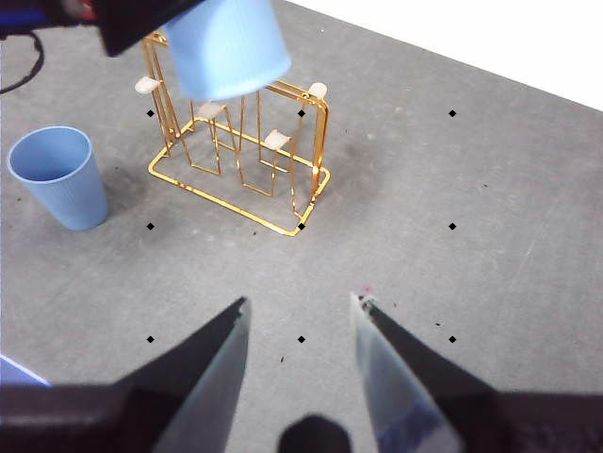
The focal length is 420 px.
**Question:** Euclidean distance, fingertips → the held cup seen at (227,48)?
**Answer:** 20.1 cm

